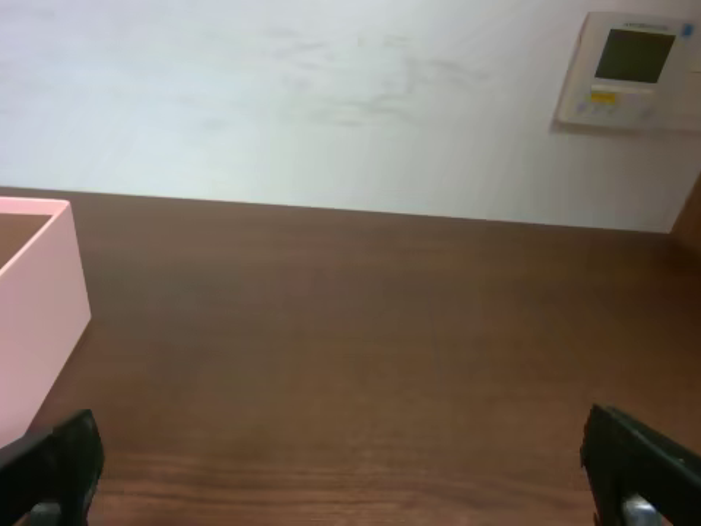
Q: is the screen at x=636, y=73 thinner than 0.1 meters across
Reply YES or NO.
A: YES
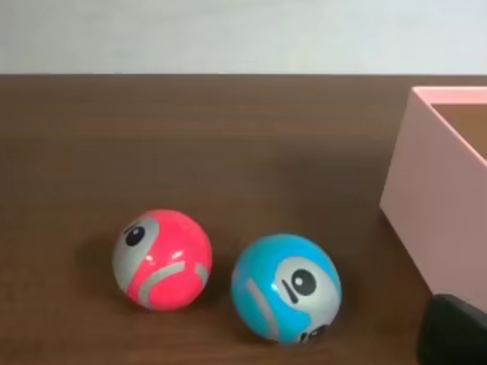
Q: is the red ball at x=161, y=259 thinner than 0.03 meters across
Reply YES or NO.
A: NO
